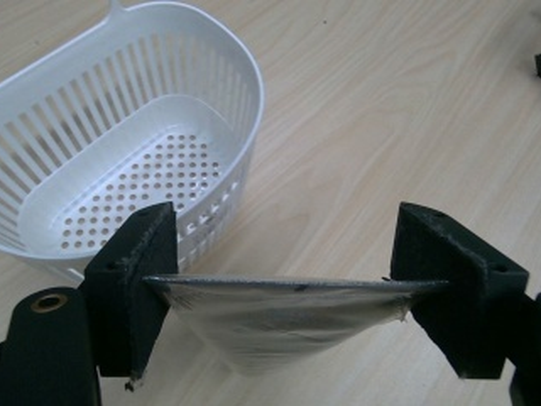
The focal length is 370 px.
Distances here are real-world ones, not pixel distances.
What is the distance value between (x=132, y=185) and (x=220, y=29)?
0.126 meters

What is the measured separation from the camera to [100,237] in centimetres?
24.2

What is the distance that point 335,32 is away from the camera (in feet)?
1.185

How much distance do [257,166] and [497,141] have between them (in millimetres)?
214

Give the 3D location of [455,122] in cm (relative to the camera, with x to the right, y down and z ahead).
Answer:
(16.3, -7.1, 33.0)

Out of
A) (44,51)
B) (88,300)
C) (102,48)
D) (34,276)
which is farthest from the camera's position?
(44,51)

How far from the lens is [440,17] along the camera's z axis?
0.392m

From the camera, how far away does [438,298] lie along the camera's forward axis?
8.3 centimetres

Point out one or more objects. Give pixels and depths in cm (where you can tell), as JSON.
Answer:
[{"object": "thin silvery foil pouch", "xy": [279, 318]}, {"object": "white slotted plastic basket", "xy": [98, 159], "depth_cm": 25.0}]

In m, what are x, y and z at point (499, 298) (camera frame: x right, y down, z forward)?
(0.042, 0.017, 0.069)

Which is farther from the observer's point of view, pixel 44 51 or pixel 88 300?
pixel 44 51

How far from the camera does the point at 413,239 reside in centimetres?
9.5

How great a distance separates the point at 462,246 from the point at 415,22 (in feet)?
1.243

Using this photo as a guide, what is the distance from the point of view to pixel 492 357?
0.236ft

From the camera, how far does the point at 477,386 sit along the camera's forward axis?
9.33 inches

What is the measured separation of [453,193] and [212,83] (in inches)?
8.09

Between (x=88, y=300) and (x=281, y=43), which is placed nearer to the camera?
(x=88, y=300)

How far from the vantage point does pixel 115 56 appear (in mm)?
211
